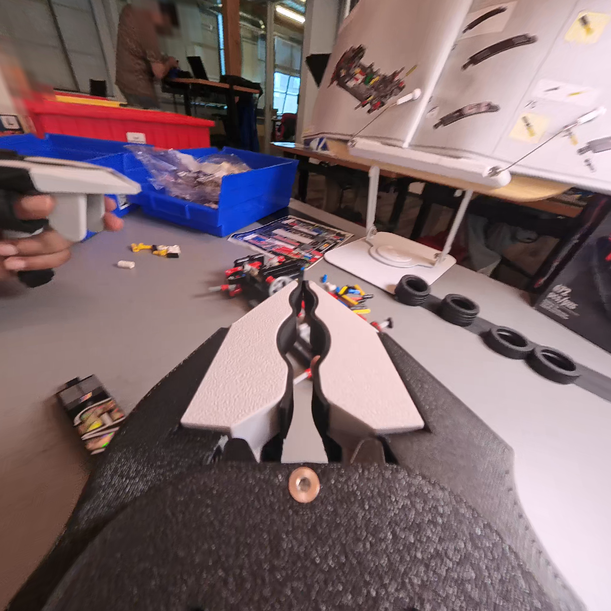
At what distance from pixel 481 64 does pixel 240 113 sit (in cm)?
370.1

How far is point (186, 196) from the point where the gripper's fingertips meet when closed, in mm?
404

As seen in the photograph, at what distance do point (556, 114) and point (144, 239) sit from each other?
547 millimetres

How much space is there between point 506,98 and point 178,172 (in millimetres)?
502

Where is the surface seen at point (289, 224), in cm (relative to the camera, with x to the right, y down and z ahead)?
(-3.5, -17.4, 54.8)

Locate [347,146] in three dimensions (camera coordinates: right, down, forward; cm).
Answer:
(6.1, -23.4, 37.8)

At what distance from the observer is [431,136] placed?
32.1cm

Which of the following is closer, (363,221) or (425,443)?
(425,443)

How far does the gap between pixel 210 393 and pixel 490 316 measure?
39.3 cm

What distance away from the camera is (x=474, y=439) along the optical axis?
2.40 inches

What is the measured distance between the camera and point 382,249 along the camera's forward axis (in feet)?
1.512

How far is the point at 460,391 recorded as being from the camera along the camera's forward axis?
0.790 ft

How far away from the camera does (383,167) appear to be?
370 millimetres

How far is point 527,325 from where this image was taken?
34.4cm

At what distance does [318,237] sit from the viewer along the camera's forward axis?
50.7 centimetres

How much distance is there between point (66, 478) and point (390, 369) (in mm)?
205

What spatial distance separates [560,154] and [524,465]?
298 mm

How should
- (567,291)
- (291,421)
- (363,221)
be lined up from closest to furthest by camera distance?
(291,421), (567,291), (363,221)

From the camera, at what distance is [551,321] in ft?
1.172

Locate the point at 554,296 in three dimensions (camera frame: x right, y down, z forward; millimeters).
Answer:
(344, -13, 354)

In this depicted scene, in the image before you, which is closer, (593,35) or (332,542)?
(332,542)

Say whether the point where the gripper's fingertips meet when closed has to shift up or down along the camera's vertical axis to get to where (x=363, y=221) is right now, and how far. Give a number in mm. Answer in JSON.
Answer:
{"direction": "up", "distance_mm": 637}

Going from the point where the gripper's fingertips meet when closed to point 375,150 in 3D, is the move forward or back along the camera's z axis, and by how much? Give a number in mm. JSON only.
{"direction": "forward", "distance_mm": 197}

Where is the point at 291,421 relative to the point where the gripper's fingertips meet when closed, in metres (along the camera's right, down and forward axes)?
(-0.011, 0.105, 0.046)

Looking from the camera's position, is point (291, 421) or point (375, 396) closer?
point (375, 396)

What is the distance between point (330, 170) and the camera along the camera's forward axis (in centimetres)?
190.7

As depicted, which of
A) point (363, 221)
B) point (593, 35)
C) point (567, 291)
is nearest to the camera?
point (593, 35)
